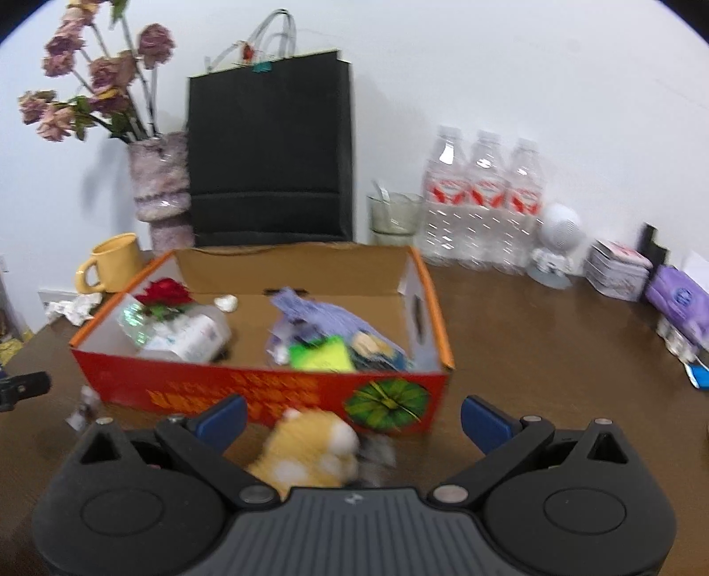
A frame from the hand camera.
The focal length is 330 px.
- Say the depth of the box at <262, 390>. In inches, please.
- 8.7in
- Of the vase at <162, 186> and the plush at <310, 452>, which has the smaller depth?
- The plush
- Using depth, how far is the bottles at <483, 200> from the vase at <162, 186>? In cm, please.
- 51.2cm
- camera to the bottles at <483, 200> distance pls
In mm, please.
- 446mm
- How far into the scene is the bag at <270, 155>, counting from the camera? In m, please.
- 0.408m
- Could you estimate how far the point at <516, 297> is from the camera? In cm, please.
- 44.0cm
